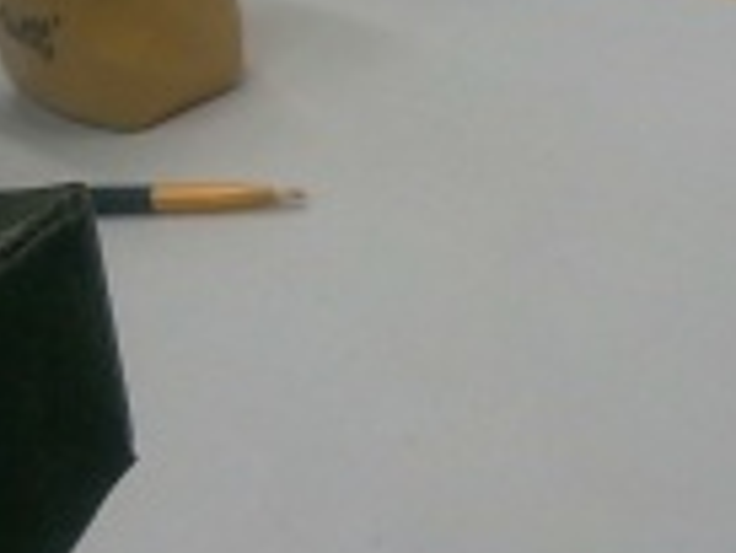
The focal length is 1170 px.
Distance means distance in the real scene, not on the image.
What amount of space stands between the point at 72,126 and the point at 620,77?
184 mm

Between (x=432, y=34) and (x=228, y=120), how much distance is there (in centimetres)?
8.9

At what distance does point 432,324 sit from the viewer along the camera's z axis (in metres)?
0.290

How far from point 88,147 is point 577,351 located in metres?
0.195

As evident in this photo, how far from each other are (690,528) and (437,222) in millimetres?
135

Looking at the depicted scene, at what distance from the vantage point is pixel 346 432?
0.261 metres

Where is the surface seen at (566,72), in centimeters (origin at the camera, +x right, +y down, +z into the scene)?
(7.0, -7.1, 40.2)

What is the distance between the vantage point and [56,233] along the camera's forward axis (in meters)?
0.090

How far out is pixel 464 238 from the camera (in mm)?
321

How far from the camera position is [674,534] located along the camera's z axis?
21.9 cm

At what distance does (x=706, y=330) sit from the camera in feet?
0.884

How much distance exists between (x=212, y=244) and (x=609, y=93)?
14.1 cm

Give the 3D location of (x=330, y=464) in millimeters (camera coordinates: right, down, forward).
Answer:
(-7, 40, 254)

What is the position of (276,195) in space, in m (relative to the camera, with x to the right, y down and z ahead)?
(-0.024, -0.023, 0.347)

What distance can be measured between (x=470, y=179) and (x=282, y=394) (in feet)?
0.338

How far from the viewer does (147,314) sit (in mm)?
312

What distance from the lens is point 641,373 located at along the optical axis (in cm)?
26.1

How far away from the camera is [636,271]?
29.5 centimetres
